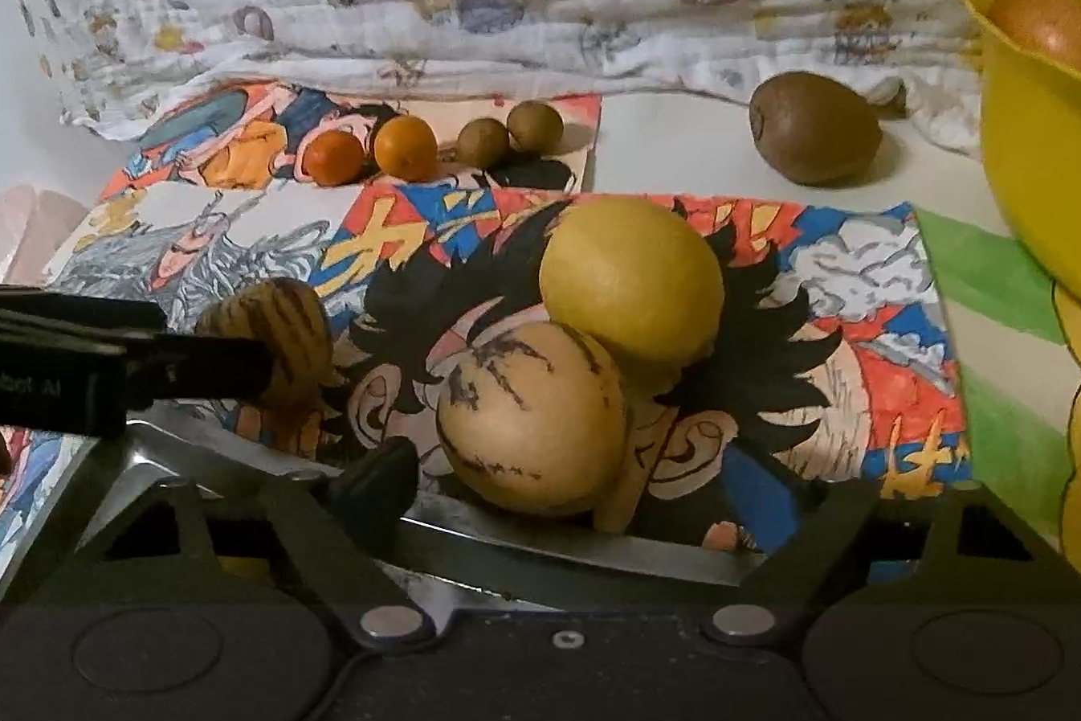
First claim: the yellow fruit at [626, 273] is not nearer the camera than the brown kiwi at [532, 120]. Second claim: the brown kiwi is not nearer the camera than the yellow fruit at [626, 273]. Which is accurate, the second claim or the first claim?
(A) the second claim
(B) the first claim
(A) the second claim
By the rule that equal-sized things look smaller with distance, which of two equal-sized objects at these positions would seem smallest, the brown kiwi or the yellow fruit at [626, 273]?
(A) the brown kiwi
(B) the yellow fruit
(A) the brown kiwi
